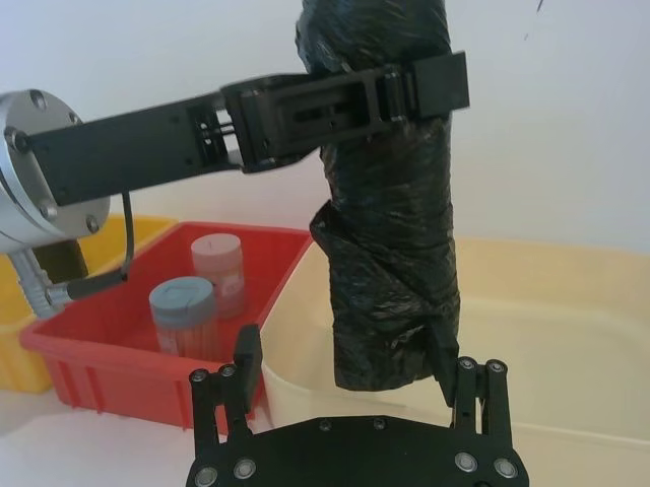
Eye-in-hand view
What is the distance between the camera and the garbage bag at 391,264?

Its depth is about 15.5 centimeters.

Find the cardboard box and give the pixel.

I'd need a view that shows the cardboard box, and this one doesn't.

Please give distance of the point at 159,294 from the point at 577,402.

Roughly 35.0 centimeters in a straight line.

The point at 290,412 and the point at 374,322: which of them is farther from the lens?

It's the point at 290,412.

